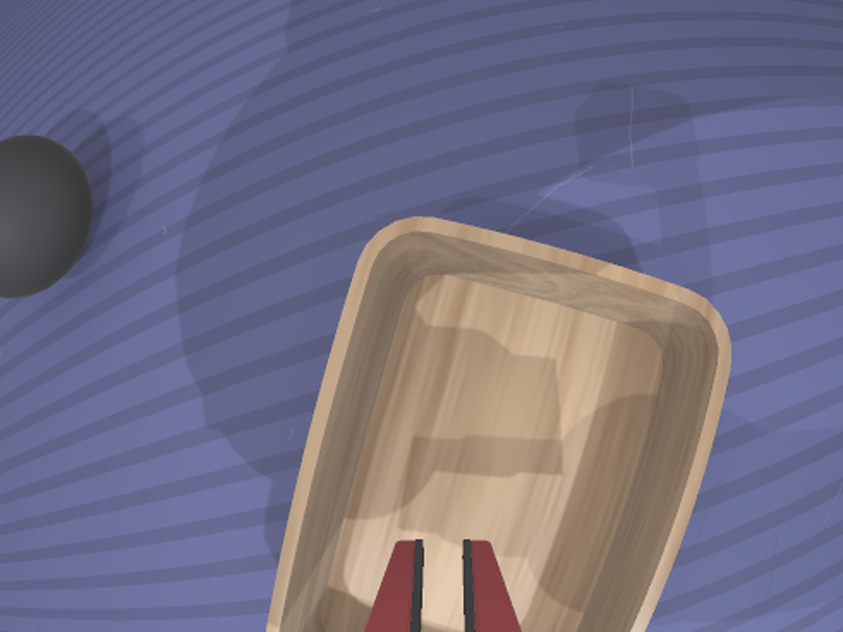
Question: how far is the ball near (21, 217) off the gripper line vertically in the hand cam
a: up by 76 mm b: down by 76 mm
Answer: a

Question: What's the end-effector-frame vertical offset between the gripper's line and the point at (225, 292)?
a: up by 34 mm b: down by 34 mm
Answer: a

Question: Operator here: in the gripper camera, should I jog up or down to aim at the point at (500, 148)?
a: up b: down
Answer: a

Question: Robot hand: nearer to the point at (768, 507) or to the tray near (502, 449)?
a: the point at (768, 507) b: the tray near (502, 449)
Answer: b

